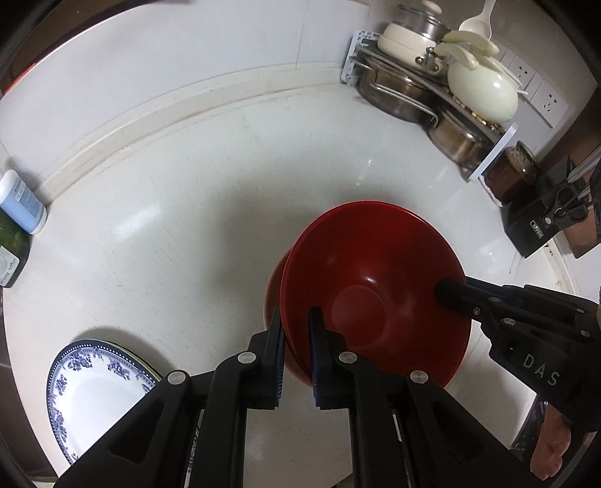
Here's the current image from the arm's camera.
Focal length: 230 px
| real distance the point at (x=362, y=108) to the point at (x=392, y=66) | 0.118 meters |
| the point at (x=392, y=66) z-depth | 0.308 meters |
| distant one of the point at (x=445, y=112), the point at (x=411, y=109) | The point at (x=411, y=109) |
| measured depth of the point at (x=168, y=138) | 0.287 meters |
